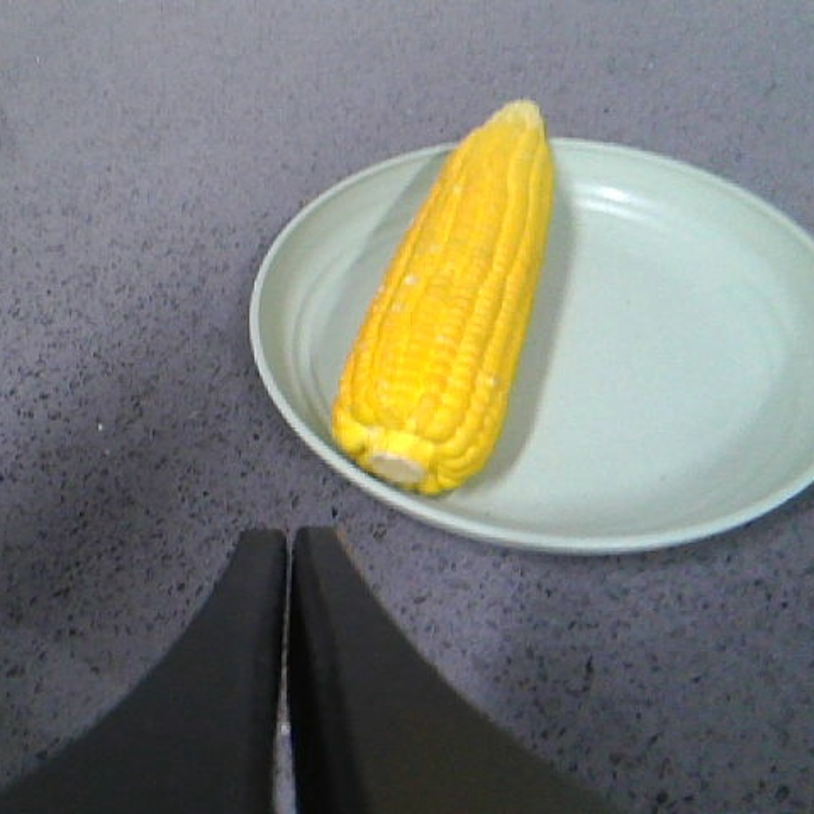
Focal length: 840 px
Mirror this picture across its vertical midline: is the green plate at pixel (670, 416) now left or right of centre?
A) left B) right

A)

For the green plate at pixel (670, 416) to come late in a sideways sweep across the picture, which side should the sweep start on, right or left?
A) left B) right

A)

